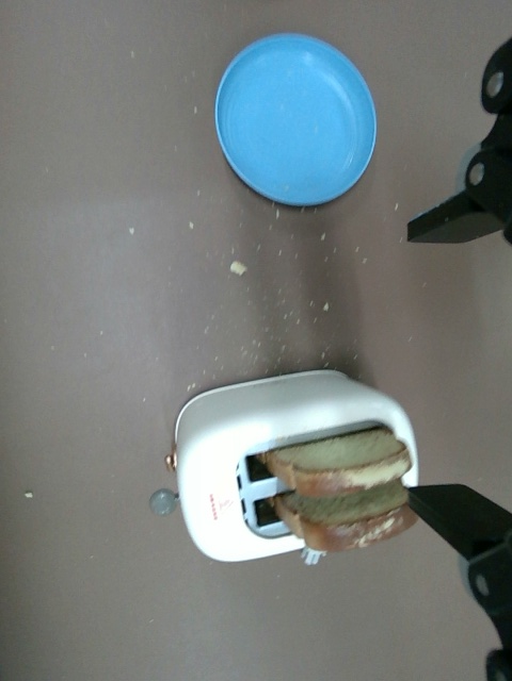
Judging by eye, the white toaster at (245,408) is 383 mm from the camera.
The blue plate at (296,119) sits 507 mm from the camera.
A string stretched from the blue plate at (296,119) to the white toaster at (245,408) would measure 362 mm.
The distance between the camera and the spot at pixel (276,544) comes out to 363 mm.
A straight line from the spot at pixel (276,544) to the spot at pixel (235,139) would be 442 mm long.
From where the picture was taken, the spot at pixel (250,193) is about 507 mm away.
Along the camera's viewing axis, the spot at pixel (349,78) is 506 mm out.
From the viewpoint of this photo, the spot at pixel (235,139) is 492 mm away.
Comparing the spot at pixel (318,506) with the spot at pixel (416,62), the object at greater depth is the spot at pixel (416,62).
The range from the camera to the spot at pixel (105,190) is 477 mm.
